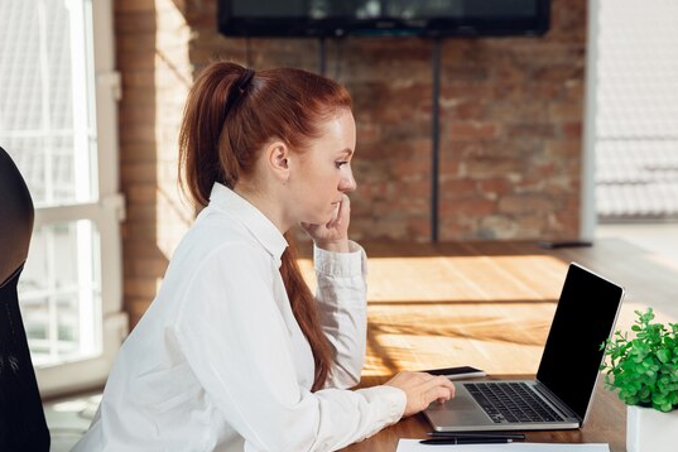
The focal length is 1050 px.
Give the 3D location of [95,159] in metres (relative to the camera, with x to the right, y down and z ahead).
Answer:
(-1.10, -0.30, 4.74)

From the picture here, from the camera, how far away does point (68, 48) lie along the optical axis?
4675 mm

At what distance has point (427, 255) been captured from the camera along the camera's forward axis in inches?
135

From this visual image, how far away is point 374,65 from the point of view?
196 inches

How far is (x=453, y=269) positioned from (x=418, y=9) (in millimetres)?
1895

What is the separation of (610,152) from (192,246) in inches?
201

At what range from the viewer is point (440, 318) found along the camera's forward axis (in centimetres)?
249

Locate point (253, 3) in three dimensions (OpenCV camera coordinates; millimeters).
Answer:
(-376, -977, 4621)

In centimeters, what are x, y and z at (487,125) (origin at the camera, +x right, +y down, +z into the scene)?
(72, -49, 509)

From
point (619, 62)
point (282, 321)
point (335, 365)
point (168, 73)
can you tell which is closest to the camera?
point (282, 321)

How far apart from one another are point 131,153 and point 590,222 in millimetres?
2264

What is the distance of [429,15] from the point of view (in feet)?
15.4

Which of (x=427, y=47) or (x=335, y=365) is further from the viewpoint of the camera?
(x=427, y=47)

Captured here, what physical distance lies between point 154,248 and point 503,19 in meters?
1.91

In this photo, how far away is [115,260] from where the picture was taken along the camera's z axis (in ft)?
15.9

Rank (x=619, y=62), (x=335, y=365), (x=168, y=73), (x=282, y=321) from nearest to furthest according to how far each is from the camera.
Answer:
(x=282, y=321)
(x=335, y=365)
(x=168, y=73)
(x=619, y=62)

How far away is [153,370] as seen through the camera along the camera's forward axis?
5.16ft

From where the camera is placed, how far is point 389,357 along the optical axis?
7.04 feet

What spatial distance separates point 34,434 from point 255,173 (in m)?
0.56

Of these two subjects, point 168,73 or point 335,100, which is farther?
point 168,73

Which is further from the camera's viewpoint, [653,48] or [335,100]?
[653,48]

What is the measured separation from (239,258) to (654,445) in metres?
0.63

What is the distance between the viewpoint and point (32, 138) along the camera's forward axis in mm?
4557
